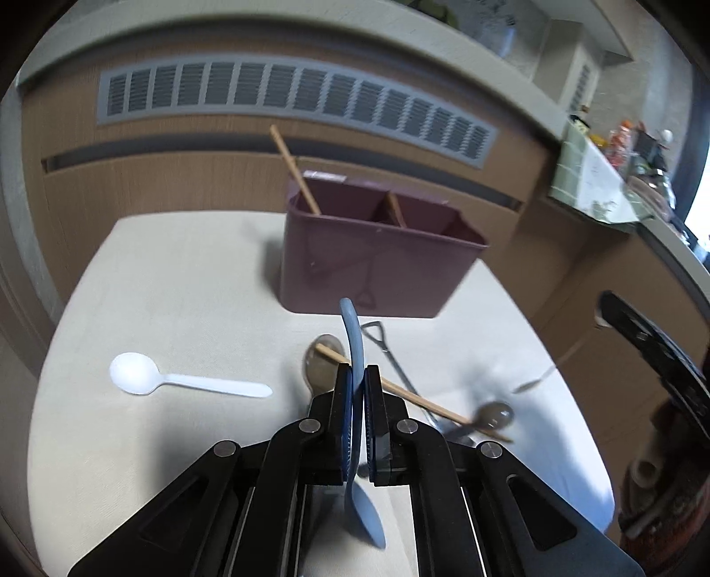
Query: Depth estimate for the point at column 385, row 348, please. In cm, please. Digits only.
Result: 25.2
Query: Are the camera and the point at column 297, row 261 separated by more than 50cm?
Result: no
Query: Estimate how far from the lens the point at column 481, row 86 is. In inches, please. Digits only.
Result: 10.9
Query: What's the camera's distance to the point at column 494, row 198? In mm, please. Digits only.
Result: 448
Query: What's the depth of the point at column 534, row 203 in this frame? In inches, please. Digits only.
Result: 18.2
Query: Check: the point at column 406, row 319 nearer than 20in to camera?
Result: yes
